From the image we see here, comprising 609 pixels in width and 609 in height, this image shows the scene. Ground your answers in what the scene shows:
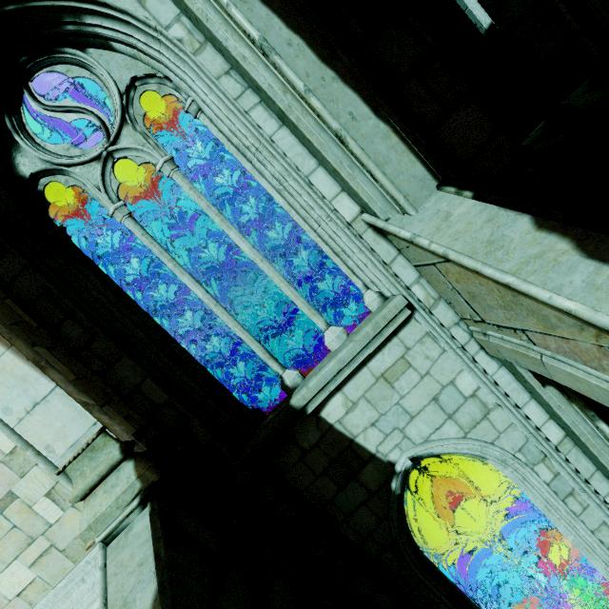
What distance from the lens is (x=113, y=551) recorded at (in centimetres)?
282

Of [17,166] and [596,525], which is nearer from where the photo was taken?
[17,166]

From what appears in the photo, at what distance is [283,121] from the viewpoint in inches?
134

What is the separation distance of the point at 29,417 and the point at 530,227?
496 cm

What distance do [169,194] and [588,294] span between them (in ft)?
31.7

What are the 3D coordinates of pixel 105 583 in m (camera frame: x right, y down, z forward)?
(-1.75, 2.45, 2.67)

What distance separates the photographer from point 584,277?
2.05 m

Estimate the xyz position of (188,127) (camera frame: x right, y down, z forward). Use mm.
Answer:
(-3260, -4977, 8586)

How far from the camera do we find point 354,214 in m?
3.58

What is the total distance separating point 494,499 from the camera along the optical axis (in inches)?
374

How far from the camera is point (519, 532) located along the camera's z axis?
846 cm

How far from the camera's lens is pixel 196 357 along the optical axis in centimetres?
424

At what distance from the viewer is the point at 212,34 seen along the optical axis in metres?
3.14

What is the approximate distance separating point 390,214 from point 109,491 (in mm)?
4058

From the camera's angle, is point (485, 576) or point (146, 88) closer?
point (146, 88)

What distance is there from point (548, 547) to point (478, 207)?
32.0 ft

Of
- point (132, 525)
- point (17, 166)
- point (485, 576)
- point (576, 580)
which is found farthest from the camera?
point (485, 576)

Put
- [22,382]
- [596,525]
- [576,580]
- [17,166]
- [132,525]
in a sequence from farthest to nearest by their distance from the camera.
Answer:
[576,580]
[596,525]
[17,166]
[22,382]
[132,525]

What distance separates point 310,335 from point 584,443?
29.3ft

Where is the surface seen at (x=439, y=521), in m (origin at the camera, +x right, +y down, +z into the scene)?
(4.51, 7.28, 10.20)

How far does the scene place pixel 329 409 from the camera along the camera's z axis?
3861 mm

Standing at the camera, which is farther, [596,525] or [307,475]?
[596,525]

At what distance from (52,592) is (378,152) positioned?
247 inches
